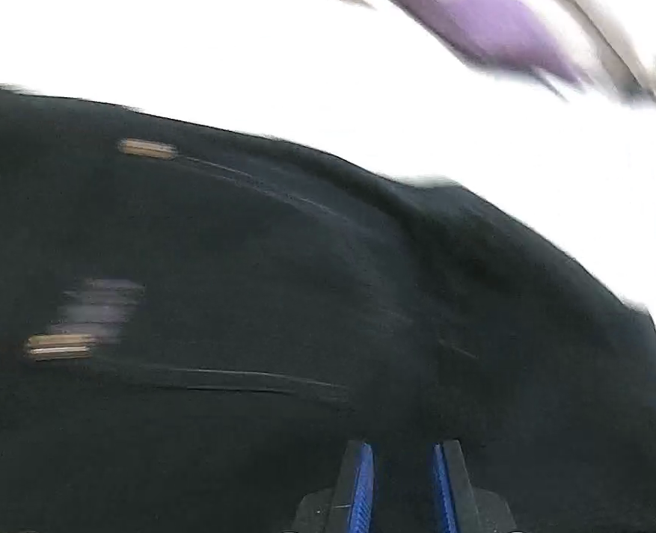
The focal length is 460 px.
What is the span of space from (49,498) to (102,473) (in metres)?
0.023

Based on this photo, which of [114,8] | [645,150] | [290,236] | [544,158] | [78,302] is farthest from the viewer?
[645,150]

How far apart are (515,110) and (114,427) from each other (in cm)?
75.7

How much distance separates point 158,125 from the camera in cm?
28.2

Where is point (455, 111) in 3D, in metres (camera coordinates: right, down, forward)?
(0.164, -0.216, 0.590)

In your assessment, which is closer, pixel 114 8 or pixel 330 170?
pixel 330 170

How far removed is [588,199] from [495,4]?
1.504ft

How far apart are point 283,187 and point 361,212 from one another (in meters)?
0.053

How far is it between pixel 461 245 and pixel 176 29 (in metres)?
0.411

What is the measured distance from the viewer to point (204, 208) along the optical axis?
250mm

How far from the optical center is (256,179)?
0.925 feet

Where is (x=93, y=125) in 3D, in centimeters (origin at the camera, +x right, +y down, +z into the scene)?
(-15.0, -9.3, 25.8)

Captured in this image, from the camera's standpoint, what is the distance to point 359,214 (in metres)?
0.294

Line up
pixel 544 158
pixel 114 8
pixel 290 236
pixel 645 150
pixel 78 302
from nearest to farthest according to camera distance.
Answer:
pixel 78 302 → pixel 290 236 → pixel 114 8 → pixel 544 158 → pixel 645 150

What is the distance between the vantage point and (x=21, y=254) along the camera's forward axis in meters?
0.184

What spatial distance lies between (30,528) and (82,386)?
60mm

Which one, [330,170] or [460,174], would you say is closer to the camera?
[330,170]

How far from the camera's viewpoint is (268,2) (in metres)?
0.609

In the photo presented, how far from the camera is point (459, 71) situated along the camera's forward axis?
0.715 m

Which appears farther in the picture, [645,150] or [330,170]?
[645,150]

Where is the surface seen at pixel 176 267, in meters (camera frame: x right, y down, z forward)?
(-0.074, -0.001, 0.217)

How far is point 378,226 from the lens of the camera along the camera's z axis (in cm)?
29.3

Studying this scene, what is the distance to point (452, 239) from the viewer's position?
0.293 meters
